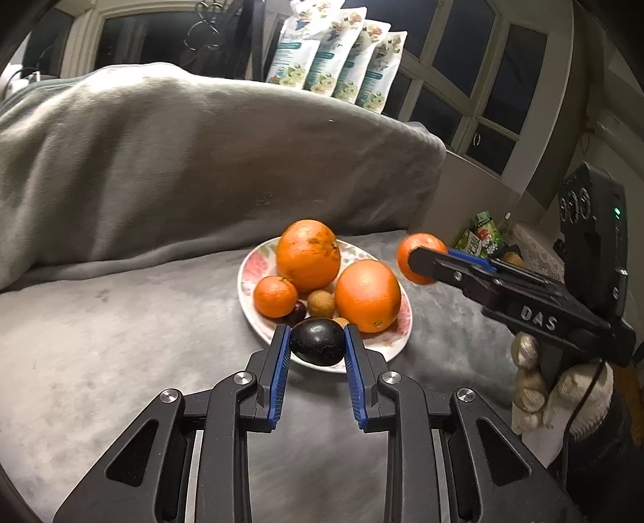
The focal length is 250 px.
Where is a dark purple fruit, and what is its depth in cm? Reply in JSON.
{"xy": [318, 342], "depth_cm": 10.6}
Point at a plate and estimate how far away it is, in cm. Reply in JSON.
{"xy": [258, 266], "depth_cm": 24.5}
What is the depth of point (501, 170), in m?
1.336
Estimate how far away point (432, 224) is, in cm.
54.9
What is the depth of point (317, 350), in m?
0.106
